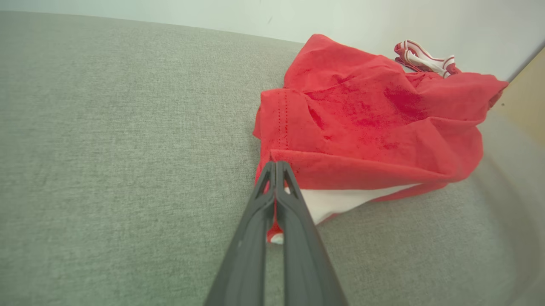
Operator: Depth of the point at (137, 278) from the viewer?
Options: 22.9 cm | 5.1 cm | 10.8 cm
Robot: 10.8 cm
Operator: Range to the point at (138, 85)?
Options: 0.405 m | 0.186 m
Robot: 0.186 m
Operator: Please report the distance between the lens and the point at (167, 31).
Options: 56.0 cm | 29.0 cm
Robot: 29.0 cm
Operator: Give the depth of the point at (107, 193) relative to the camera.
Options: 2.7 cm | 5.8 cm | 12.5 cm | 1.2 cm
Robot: 12.5 cm
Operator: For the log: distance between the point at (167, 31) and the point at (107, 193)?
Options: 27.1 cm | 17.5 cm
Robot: 27.1 cm
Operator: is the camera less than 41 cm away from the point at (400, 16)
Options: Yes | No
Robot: No
